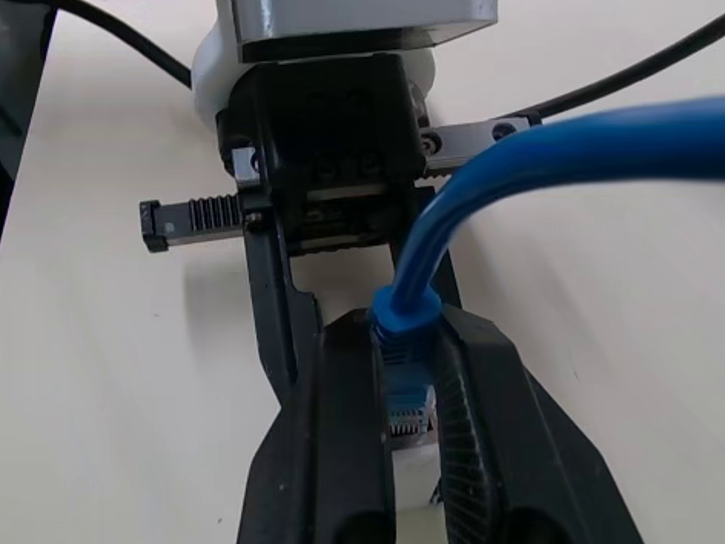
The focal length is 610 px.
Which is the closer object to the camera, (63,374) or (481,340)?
(481,340)

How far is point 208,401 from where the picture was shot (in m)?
0.183

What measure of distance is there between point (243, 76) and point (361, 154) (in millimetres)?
31

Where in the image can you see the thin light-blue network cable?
(593,148)

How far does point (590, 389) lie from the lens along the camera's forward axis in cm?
19.0

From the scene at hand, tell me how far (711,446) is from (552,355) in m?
0.051

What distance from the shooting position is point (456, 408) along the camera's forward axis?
7.3 centimetres

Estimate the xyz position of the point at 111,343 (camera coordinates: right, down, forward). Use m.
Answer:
(-0.082, 0.023, 0.195)

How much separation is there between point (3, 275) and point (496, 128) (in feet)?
0.578

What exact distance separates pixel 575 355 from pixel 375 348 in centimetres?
13.5

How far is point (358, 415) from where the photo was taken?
69 millimetres

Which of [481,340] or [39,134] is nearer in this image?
[481,340]

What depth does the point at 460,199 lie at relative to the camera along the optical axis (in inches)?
2.50

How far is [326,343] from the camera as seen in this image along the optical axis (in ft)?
0.264

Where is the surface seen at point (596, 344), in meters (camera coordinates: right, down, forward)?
(0.076, 0.024, 0.199)

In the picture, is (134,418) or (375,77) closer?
(375,77)

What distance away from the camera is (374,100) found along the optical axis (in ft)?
0.424

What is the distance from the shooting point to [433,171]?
144 millimetres
